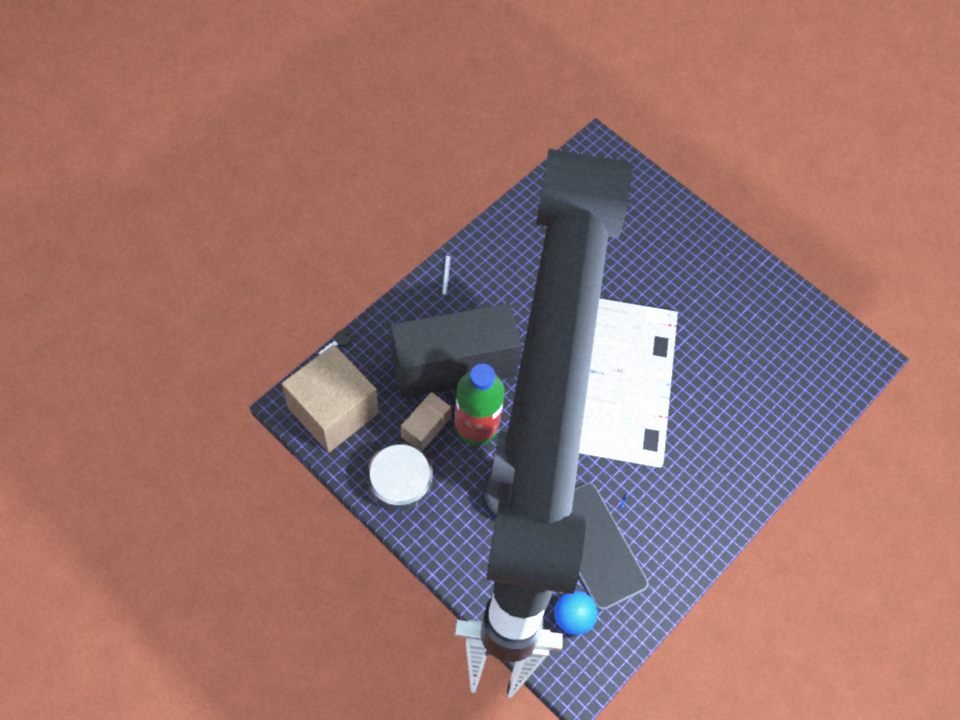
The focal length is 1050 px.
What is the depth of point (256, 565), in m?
2.13
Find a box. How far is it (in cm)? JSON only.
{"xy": [426, 421], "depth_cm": 138.9}
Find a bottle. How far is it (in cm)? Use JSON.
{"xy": [478, 405], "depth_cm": 131.6}
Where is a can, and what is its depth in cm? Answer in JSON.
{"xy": [399, 477], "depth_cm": 135.8}
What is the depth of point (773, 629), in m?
2.13
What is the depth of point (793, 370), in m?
1.50
